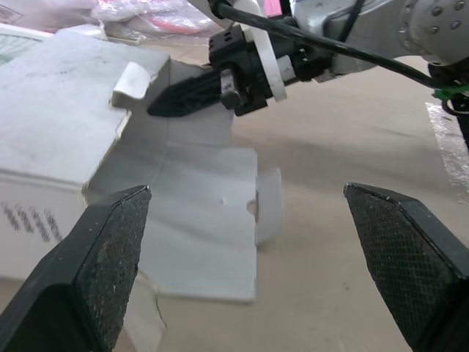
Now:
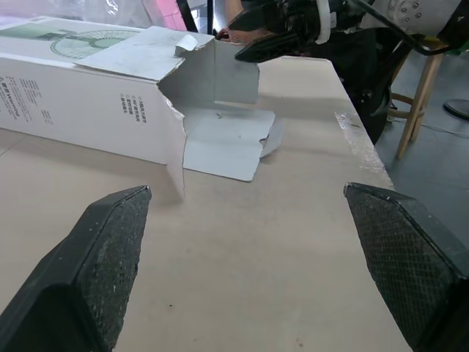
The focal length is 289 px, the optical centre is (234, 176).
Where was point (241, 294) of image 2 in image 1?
[298, 234]
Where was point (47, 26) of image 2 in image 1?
out of view
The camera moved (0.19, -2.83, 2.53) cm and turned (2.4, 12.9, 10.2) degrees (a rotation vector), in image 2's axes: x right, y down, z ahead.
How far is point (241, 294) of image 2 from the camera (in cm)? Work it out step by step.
In image 1: (298, 234)
Lens distortion: small
Corrected for the turn = (298, 234) rotated by (-2.4, -12.9, -10.2) degrees = (243, 239)
Shift in y = 239 - 294 = -55 px
Pixels from centre = 239 - 176 = 63 px
Depth = (focal length · move down - pixels from centre · move ahead) / shift = (289 · (-2.83) - 63 · 2.53) / (-55) = (-817.87 - 159.39) / (-55) = -977.26 / (-55) = 17.8 cm
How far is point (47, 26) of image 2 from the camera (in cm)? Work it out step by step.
In image 1: out of view, so can't triangulate
Depth by eye ≈ 33.0 cm
